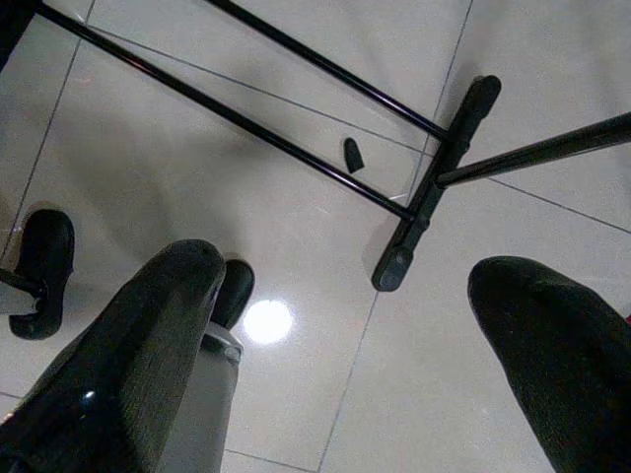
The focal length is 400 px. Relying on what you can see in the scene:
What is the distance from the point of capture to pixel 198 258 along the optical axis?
0.10m

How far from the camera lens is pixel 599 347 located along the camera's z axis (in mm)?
63

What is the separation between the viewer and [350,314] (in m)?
0.67

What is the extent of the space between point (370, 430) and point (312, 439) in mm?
101

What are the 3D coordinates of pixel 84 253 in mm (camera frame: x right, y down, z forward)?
(-356, 34, 610)

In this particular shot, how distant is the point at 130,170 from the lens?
0.61 metres

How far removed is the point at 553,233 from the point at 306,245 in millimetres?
441

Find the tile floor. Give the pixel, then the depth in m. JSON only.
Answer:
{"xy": [296, 177], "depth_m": 0.641}

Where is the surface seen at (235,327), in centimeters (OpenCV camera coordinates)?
(-13.2, 15.6, 64.9)

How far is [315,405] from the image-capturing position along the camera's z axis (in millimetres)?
671

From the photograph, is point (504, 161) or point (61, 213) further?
point (61, 213)

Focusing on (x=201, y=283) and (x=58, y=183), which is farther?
(x=58, y=183)

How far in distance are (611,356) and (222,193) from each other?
60.5cm

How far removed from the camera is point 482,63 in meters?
0.67

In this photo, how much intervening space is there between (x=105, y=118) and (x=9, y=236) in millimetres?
225

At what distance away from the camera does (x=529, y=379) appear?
8.0cm

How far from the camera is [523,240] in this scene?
693 mm

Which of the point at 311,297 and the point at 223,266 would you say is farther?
the point at 311,297
